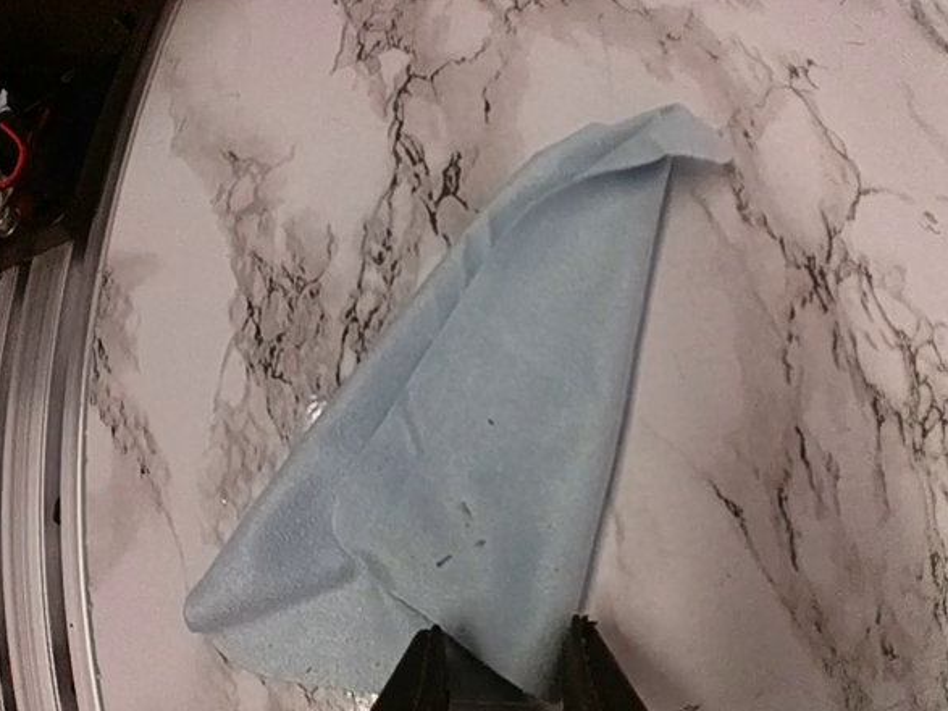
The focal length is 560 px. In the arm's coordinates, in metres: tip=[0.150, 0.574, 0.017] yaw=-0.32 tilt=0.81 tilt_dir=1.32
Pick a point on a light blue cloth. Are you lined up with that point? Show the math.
Light blue cloth: at (438, 500)
Going straight down, the gripper lands at: (505, 653)
Gap right in the picture ≈ -0.012 m
Gap up in the picture ≈ 0.029 m
Picture right, in the arm's axes = (cos(yaw), sin(yaw)) = (cos(-0.32), sin(-0.32)) = (0.949, -0.315)
Picture up, in the arm's axes = (-sin(yaw), cos(yaw)) = (0.315, 0.949)
Move = gap right × picture right + gap up × picture up = -0.012 × (0.949, -0.315) + 0.029 × (0.315, 0.949) = (-0.002, 0.031) m
Target = tip + move = (0.150, 0.574) + (-0.002, 0.031) = (0.148, 0.605) m
Length of the move = √((-0.002)² + 0.031²) = 0.031 m
Lined up (within 0.02 m)? 0.031 ≥ 0.02, so no
